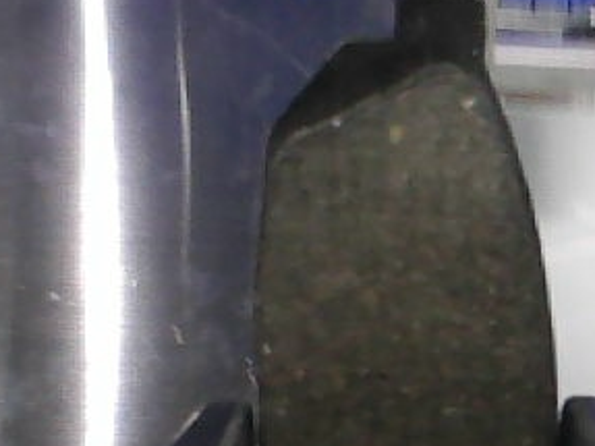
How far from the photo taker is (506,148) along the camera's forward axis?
0.382 feet

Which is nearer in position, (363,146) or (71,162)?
(363,146)

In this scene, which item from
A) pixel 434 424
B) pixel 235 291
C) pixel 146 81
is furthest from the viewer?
pixel 146 81

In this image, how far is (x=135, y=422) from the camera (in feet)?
1.048

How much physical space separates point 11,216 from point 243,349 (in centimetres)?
9.1

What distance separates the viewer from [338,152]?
0.118 metres

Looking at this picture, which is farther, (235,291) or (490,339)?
(235,291)

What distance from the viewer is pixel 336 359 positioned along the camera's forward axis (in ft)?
0.379

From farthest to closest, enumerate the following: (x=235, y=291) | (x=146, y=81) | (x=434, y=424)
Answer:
1. (x=146, y=81)
2. (x=235, y=291)
3. (x=434, y=424)

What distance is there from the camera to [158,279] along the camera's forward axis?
333mm

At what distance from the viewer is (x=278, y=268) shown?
0.118m

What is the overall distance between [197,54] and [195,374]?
11.1 cm

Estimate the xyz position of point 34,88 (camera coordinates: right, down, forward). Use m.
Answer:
(-0.089, -0.046, 0.360)

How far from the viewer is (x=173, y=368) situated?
323 mm

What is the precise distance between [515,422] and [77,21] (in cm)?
28.8

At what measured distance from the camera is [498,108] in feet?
0.386

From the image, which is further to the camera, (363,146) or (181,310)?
(181,310)

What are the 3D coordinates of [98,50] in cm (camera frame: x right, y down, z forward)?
(-6.8, -5.9, 36.3)

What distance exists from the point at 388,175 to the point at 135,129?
244 mm

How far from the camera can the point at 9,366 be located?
0.330 meters

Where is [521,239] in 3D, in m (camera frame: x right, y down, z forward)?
(0.026, 0.002, 0.115)

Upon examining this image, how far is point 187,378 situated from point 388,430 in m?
0.213
